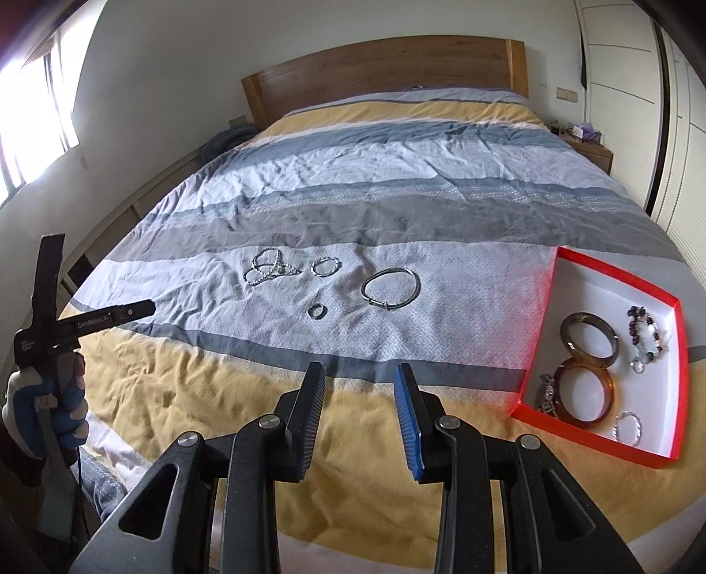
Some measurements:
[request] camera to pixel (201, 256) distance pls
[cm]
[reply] Roughly 47.6 centimeters from the viewpoint.
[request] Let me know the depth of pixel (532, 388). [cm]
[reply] Looks like 19.7 centimeters.
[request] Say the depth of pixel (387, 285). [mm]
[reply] It's 329 millimeters away.
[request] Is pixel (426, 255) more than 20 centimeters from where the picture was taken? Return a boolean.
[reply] True
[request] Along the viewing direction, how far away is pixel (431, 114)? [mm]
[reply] Depth: 1013 millimeters.
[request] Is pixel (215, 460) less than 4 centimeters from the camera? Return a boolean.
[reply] False
